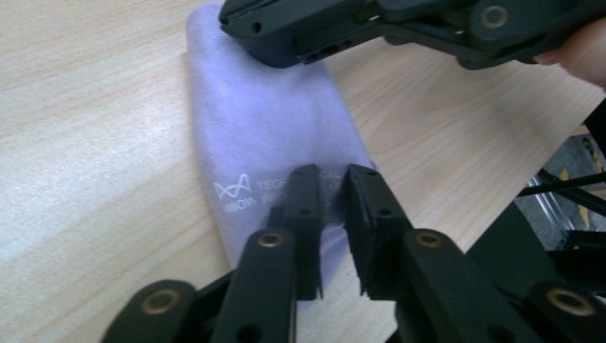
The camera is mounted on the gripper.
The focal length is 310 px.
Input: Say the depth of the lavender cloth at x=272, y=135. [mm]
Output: Maybe 87 millimetres.
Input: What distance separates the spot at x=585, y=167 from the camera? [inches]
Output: Approximately 50.3 inches.
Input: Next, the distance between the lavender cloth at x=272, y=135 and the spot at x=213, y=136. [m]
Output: 0.016 metres or so.
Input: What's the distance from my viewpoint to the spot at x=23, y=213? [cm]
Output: I'd say 9.3 centimetres.
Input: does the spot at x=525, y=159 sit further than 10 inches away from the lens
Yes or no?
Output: No
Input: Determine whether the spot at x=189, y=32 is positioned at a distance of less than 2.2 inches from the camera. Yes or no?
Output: No
